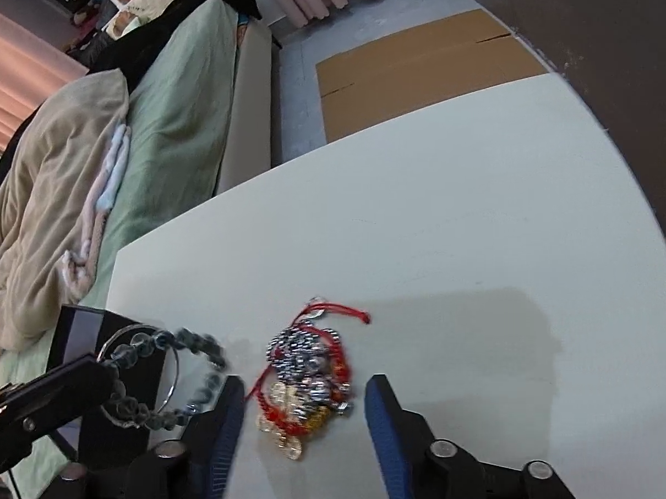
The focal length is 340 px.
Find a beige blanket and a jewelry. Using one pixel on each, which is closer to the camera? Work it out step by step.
Beige blanket: at (32, 221), depth ≈ 47.0 cm
Jewelry: at (310, 390), depth ≈ 16.5 cm
Depths: 16.5 < 47.0
Answer: jewelry
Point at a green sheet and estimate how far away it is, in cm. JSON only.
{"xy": [179, 112], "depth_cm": 52.6}
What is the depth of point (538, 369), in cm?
11.5
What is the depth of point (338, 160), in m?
0.21
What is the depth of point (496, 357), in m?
0.13
